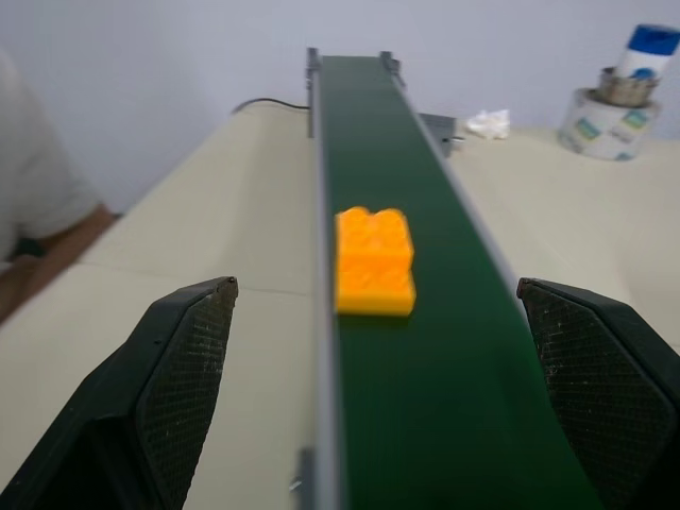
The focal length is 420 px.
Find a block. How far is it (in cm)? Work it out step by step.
Position in the image: (374, 255)
Endpoints: (336, 261), (411, 261)
Size in the image = 411 − 336 = 75 px
Actual size ≈ 2.9 cm
Depth = focal length × actual size / size in the image = 420 × 2.9 / 75 = 16.2 cm
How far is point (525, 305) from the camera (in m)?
0.099
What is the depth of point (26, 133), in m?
0.476
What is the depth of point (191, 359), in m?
0.074
